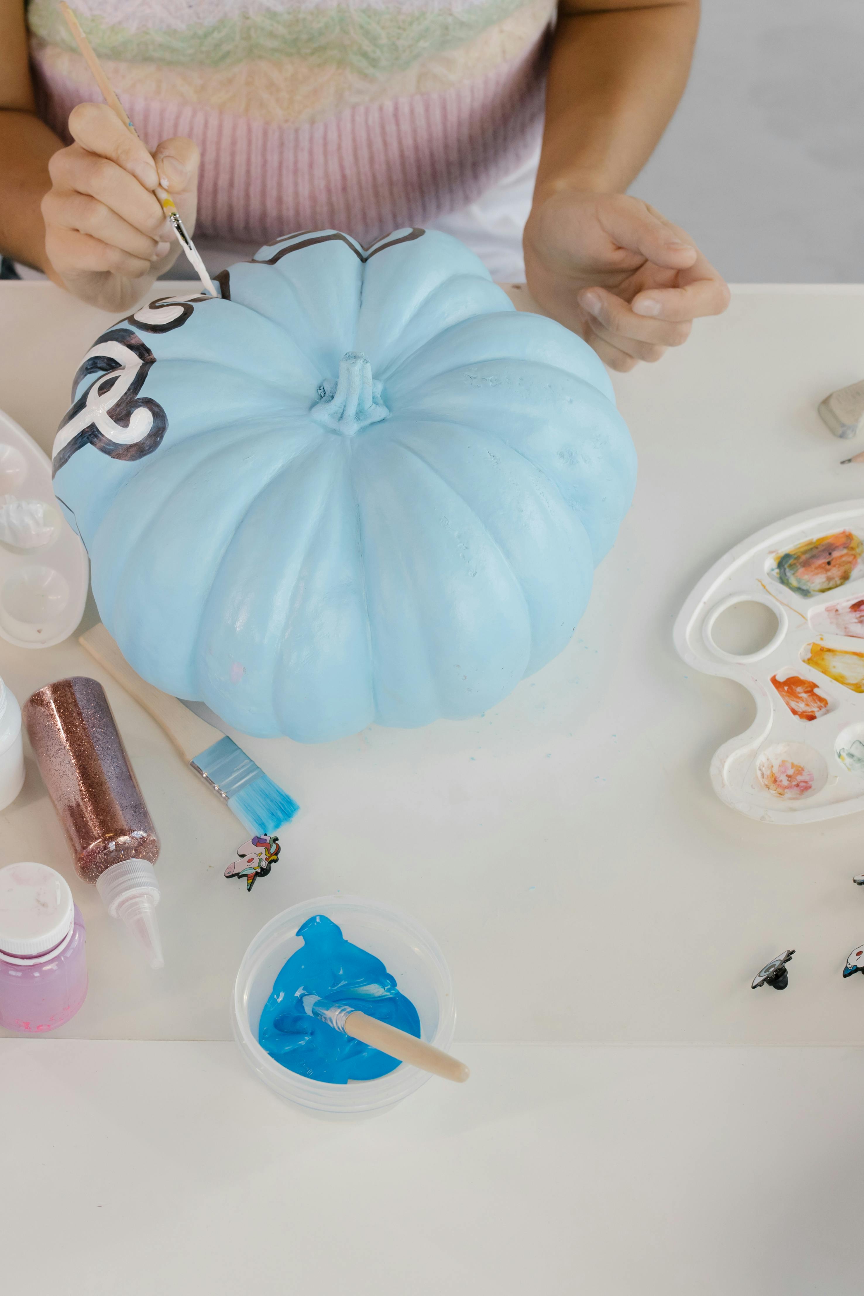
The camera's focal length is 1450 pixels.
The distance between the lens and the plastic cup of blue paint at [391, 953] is 70 cm.
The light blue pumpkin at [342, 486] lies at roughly 69 cm from the camera.
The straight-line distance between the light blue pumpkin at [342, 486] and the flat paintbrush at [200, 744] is 17 cm.
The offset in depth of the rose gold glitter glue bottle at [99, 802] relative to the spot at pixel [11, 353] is -19 cm.
